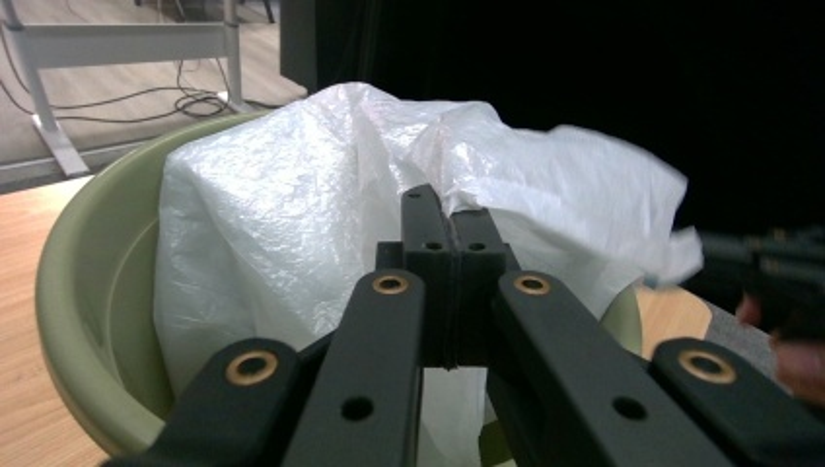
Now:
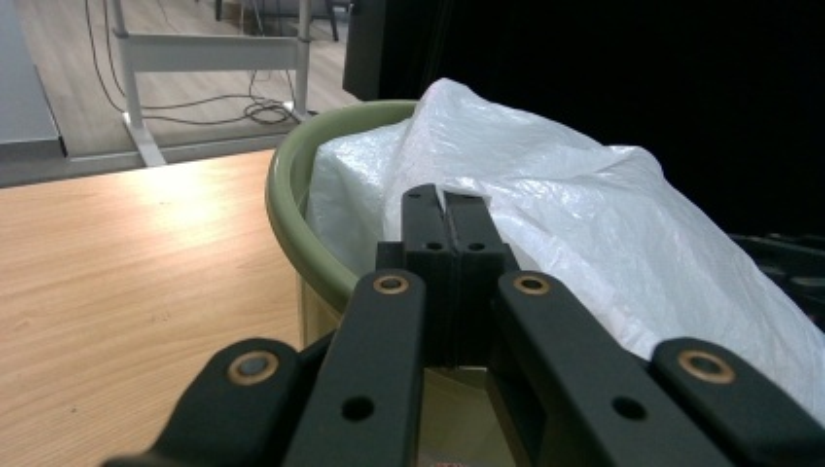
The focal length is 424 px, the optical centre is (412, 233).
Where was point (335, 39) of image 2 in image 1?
[271, 21]
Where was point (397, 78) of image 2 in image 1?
[334, 65]
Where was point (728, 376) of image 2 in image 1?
on the gripper
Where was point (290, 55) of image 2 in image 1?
[219, 42]
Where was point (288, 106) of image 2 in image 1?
[223, 96]
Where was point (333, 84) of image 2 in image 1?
[271, 70]
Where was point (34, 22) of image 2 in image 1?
out of view
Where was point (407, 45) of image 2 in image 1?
[341, 26]
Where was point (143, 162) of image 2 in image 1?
[60, 169]
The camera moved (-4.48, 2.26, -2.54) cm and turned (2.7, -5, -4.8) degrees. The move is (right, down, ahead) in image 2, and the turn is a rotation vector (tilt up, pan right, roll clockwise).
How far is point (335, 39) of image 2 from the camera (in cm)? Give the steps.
Same point in image 1: (271, 21)
Lens distortion: small
Without the rotation = (271, 21) rotated by (-2.7, 5, 4.8) degrees = (330, 41)
Shift in x = 330 - 335 = -5 px, too small to triangulate
Depth by eye ≈ 353.9 cm
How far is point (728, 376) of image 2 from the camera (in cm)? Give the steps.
Same point in image 1: it moves with the camera, so can't triangulate
Depth by eye ≈ 5.6 cm
